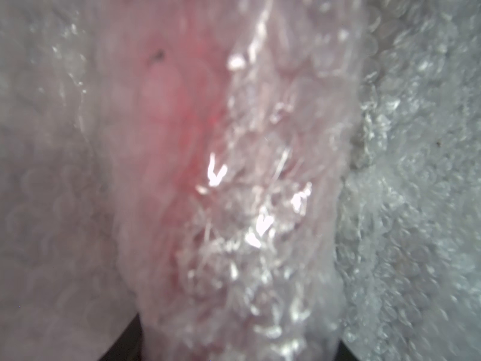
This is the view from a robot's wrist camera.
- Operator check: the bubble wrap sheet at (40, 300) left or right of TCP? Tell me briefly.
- Going by the photo, left.
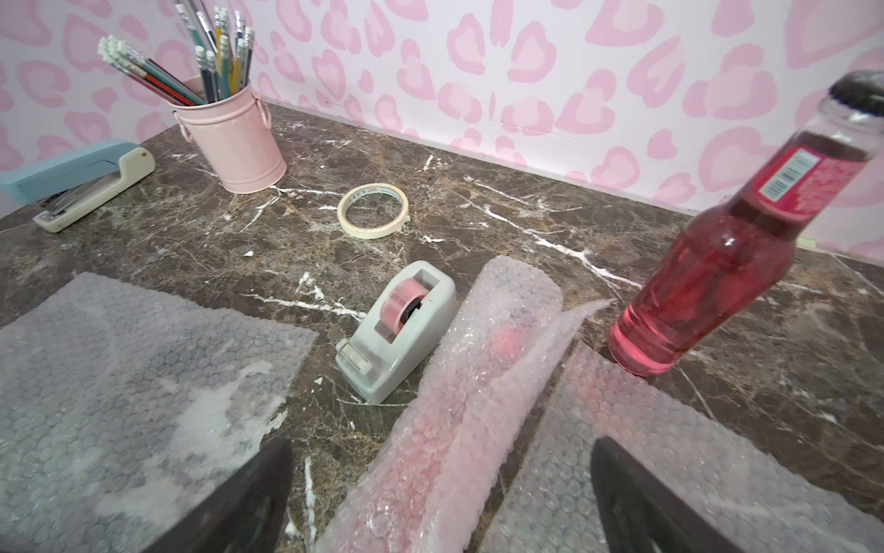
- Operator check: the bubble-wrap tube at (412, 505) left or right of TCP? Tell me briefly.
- Going by the photo, left.
